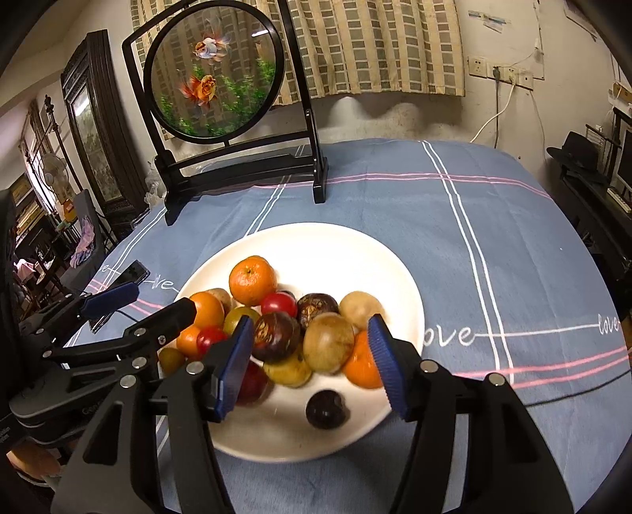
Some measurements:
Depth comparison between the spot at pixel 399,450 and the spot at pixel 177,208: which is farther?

The spot at pixel 177,208

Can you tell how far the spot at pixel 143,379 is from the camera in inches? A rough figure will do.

Around 3in

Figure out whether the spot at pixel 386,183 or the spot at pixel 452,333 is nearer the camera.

The spot at pixel 452,333

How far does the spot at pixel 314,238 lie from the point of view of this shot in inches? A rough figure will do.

Around 11in

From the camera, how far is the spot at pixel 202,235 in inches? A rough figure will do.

Around 15in

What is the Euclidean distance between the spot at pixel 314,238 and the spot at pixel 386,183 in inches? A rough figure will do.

Around 7in

